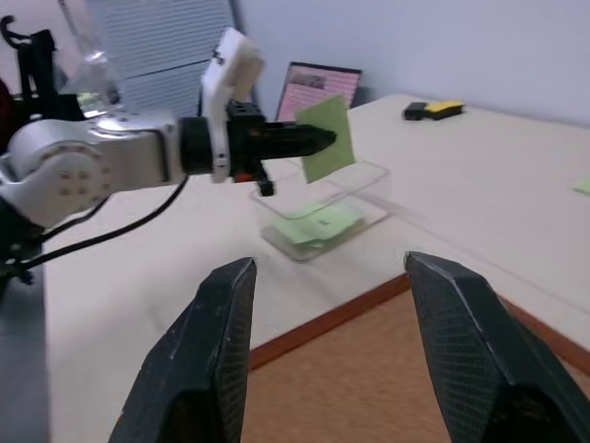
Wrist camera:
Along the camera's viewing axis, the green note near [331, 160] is 369 mm out.
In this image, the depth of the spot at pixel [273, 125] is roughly 334 mm.
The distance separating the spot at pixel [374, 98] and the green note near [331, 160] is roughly 659 mm.
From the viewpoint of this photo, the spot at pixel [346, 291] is 358 mm away.
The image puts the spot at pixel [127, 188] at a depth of 307 mm.
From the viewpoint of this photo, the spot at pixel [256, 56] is 306 mm away.
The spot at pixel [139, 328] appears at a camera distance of 347 mm.
